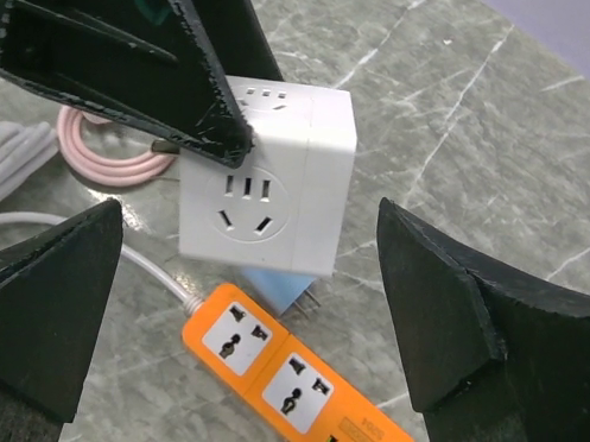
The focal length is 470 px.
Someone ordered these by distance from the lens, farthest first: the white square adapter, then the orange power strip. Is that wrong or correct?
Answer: wrong
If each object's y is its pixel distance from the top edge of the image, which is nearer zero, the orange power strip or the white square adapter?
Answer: the white square adapter
